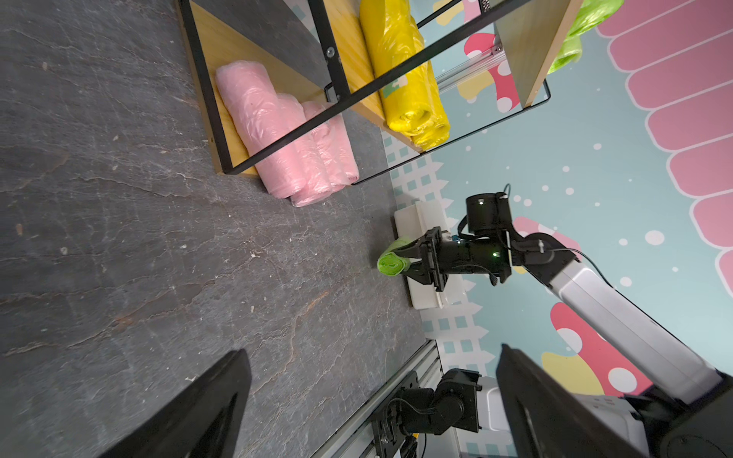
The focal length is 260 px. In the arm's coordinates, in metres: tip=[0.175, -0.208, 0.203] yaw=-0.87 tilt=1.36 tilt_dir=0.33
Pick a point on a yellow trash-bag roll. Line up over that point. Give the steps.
Yellow trash-bag roll: pixel (385, 18)
Where the gripper would land: (126, 400)
Error right in the picture ≈ -0.014 m, after correcting for the viewing angle (in raw pixels, the point is right of the landing spot)
Error up in the picture ≈ 0.288 m
Picture right, in the arm's axes = (cos(yaw), sin(yaw)) = (cos(-0.87), sin(-0.87)) = (0.645, -0.764)
Picture up, in the arm's axes = (-sin(yaw), cos(yaw)) = (0.764, 0.645)
Move = error right × picture right + error up × picture up = -0.014 × (0.645, -0.764) + 0.288 × (0.764, 0.645) = (0.211, 0.196) m
Goal = tip + move = (0.175, -0.208) + (0.211, 0.196) = (0.386, -0.012) m
Distance to move = √(0.211² + 0.196²) = 0.288 m
Lined up to begin with (within 0.02 m)? 0.288 ≥ 0.02, so no
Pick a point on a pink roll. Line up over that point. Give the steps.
Pink roll: pixel (242, 80)
Where the gripper would land: (126, 400)
Error right in the picture ≈ -0.051 m, after correcting for the viewing angle (in raw pixels, the point is right of the landing spot)
Error up in the picture ≈ 0.271 m
Picture right, in the arm's axes = (cos(yaw), sin(yaw)) = (cos(-0.87), sin(-0.87)) = (0.645, -0.764)
Picture up, in the arm's axes = (-sin(yaw), cos(yaw)) = (0.764, 0.645)
Move = error right × picture right + error up × picture up = -0.051 × (0.645, -0.764) + 0.271 × (0.764, 0.645) = (0.174, 0.214) m
Goal = tip + move = (0.175, -0.208) + (0.174, 0.214) = (0.349, 0.006) m
Distance to move = √(0.174² + 0.214²) = 0.276 m
Lined up to begin with (within 0.02 m)? 0.276 ≥ 0.02, so no
